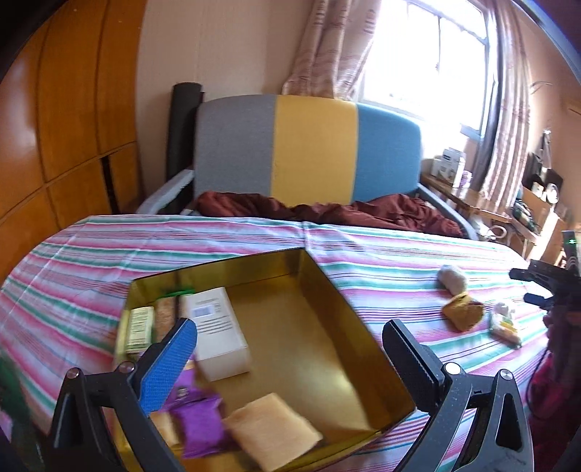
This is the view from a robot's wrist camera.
Need depth of the gold tin near (338,301) from the camera. Measure in millimeters.
Answer:
277
Along the viewing direction, how far away is the yellow sponge near (271,434) (millimeters)?
Answer:
141
Give the depth of the green packet near (138,329) relative to the camera. Measure in millimeters.
Answer:
224
What depth does the camera see the white box near (218,334) at (millimeters)?
Answer:
212
What's the depth of the dark red blanket near (327,211) in this frame (millimeters)?
Answer:
542
How far is the spot at (199,297) from where the picture was taken (millimeters)?
Answer:
254
As seen in the photo, which lies farther from the camera: the spot at (228,430) or the spot at (441,243)?
Answer:
spot at (441,243)
How far is the spot at (176,280) from where the picture was taken (millimeters)?
Answer:
299
